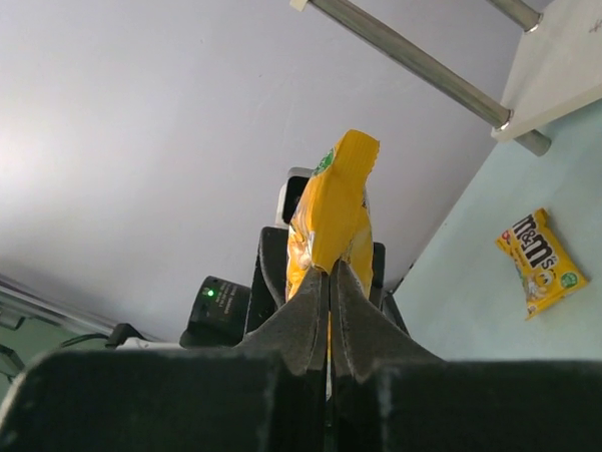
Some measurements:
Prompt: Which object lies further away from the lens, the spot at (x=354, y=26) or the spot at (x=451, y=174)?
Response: spot at (x=451, y=174)

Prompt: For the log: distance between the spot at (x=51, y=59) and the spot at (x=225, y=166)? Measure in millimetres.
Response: 288

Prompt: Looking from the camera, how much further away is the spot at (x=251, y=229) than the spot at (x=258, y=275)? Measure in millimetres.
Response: 451

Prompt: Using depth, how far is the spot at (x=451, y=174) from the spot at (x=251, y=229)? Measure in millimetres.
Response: 351

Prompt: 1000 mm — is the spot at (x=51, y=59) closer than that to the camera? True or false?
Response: true

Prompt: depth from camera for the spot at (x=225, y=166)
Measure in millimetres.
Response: 708

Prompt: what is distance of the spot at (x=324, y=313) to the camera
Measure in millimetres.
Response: 97

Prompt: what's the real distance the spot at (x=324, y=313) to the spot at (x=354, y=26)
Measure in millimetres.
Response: 431

